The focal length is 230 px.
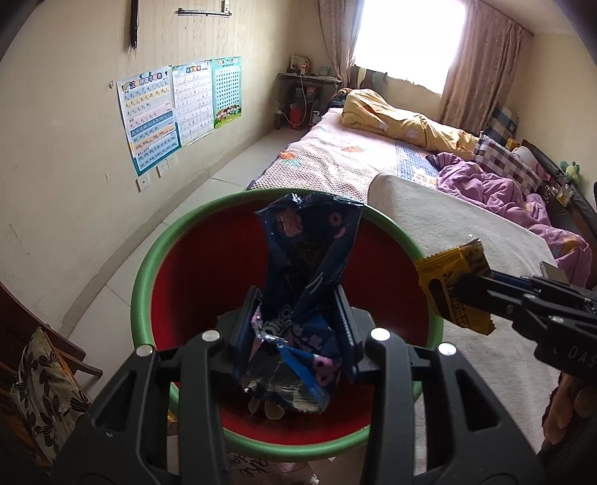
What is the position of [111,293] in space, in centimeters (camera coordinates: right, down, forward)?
(-104.7, 33.6, 95.0)

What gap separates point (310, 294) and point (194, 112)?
1.652 m

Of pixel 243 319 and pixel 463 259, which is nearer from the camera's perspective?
pixel 243 319

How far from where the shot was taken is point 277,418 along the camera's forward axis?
197mm

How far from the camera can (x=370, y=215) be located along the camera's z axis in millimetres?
224

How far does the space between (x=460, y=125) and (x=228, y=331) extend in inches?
119.23

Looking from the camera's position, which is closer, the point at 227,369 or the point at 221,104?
the point at 227,369

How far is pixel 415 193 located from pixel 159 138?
1.382m

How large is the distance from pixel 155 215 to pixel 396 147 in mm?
1700

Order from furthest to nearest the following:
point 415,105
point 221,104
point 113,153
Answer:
point 415,105 → point 221,104 → point 113,153

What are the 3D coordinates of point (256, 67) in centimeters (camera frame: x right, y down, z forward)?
(-38.2, -157.9, 173.6)

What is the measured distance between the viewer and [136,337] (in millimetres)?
102

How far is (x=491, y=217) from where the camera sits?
1.227 feet

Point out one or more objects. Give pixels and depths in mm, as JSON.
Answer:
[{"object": "blue snack wrapper", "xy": [302, 298], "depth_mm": 107}, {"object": "red bin", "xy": [193, 283], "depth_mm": 210}]

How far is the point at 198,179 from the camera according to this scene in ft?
5.378

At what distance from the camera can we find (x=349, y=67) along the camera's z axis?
83.53 inches

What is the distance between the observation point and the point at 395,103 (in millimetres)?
2274

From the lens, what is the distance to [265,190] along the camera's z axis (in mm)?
233
